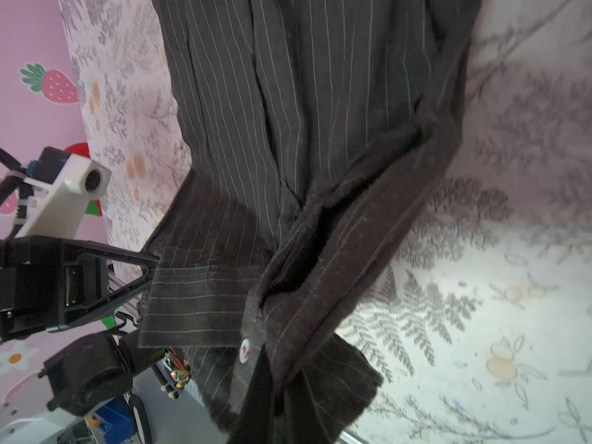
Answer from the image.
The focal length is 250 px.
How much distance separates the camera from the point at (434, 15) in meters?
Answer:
roughly 0.128 meters
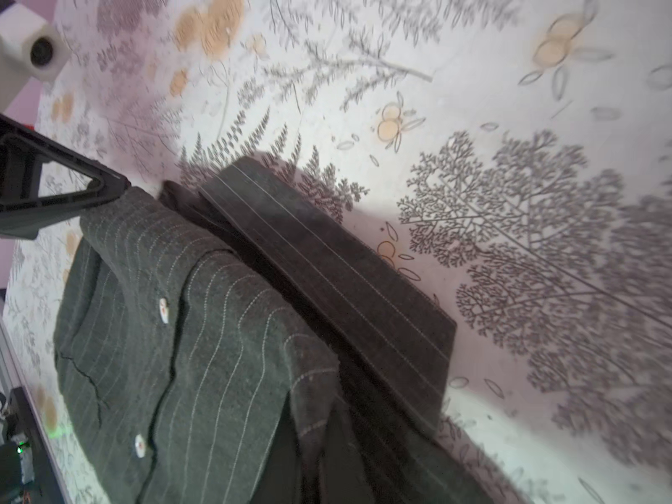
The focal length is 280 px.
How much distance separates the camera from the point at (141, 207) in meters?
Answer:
roughly 0.158 meters
